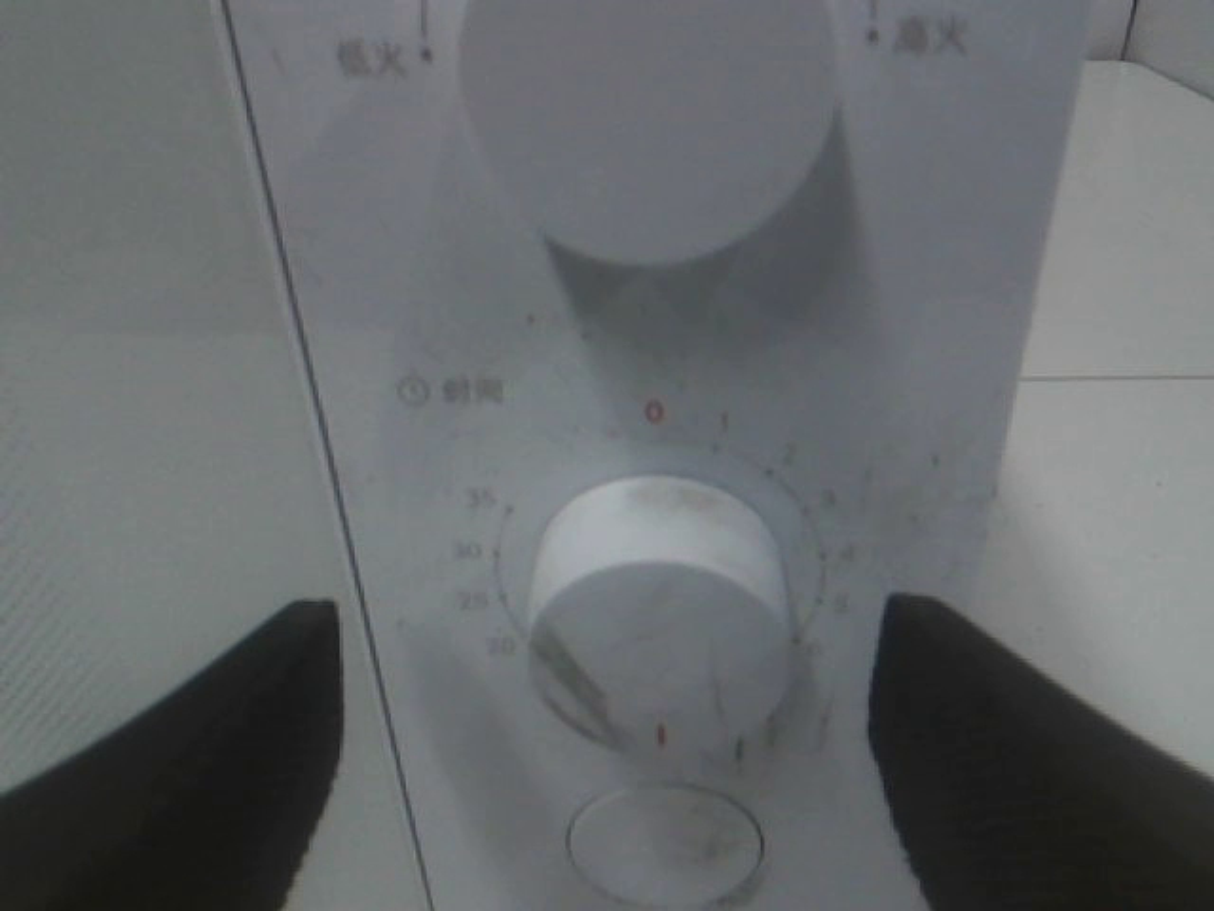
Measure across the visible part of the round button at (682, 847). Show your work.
Actual size ≈ 3.5 cm
Opposite edges: (568, 847), (761, 847)
Size in the image = 761 - 568 = 193 px
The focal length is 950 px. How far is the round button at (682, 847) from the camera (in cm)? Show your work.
Distance = focal length · actual size / size in the image = 950 · 3.5 / 193 = 17.2 cm
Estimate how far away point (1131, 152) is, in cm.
71.3
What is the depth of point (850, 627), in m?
0.142
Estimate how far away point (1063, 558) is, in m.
0.312
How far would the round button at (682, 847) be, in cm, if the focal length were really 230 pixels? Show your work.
Distance = focal length · actual size / size in the image = 230 · 3.5 / 193 = 4.2 cm
